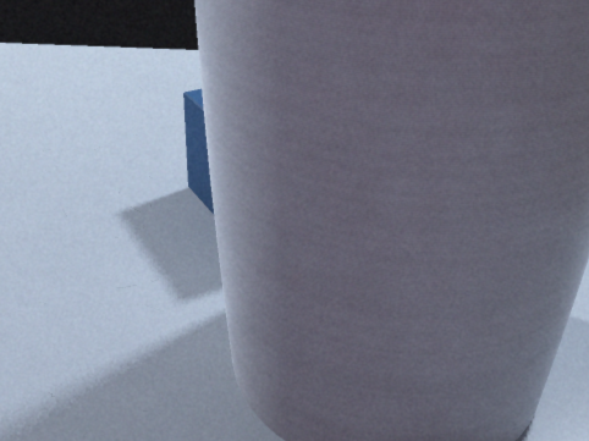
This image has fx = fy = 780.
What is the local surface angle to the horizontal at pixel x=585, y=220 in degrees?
~86 deg.

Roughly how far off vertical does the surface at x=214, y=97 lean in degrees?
~3 deg.

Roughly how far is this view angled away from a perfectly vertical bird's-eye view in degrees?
~57 deg.

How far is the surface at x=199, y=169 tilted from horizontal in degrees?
~90 deg.

